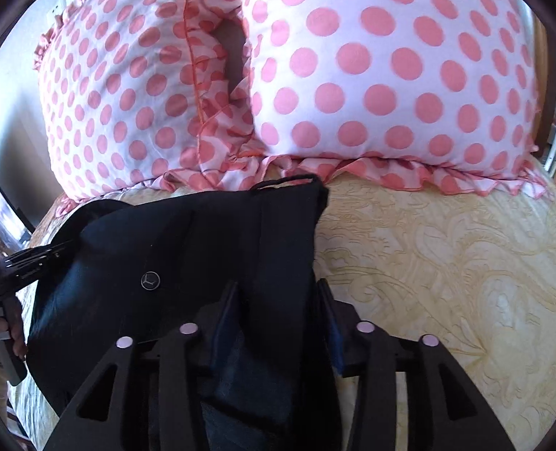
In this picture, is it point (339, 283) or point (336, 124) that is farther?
point (336, 124)

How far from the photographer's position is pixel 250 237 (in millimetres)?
139

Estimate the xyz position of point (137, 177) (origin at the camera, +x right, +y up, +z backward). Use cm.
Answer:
(-18.5, 6.4, -25.0)

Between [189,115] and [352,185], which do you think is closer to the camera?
[352,185]

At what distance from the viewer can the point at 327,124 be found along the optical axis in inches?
7.13

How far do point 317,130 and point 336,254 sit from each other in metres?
0.112

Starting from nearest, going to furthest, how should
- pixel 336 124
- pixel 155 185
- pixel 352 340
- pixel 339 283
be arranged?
pixel 352 340 < pixel 339 283 < pixel 336 124 < pixel 155 185

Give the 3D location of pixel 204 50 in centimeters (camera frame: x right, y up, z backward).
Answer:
(-8.9, 21.5, -20.1)

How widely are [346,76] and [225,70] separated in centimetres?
18.3

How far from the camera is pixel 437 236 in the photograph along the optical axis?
0.472 ft

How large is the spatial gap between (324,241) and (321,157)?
0.091 m

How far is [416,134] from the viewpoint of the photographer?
0.158m

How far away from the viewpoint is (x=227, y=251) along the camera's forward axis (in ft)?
0.443

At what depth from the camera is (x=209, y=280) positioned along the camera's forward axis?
0.122 meters

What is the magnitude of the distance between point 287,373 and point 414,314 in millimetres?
87

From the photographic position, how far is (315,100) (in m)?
0.171

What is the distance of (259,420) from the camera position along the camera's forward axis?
0.069 metres

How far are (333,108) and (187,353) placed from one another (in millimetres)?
195

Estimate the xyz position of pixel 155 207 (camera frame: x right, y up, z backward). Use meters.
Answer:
(-0.104, 0.016, -0.171)

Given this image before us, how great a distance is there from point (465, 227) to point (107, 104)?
1.366 feet

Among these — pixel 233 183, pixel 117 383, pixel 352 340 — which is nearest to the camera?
pixel 117 383

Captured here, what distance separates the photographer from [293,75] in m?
0.165
